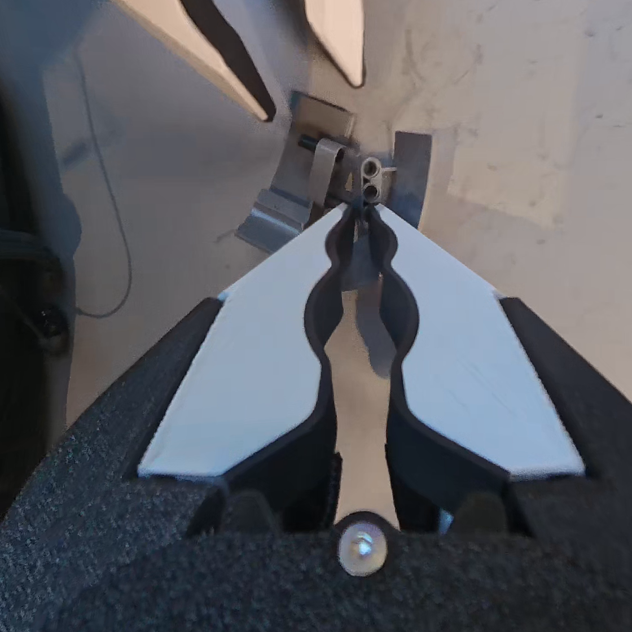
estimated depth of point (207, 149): 0.18 meters
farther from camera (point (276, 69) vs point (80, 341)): Point (80, 341)
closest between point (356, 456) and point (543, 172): Point (543, 172)
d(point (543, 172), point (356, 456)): 0.12 meters
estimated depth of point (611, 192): 0.12 meters
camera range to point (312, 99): 0.16 meters
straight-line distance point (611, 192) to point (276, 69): 0.12 meters
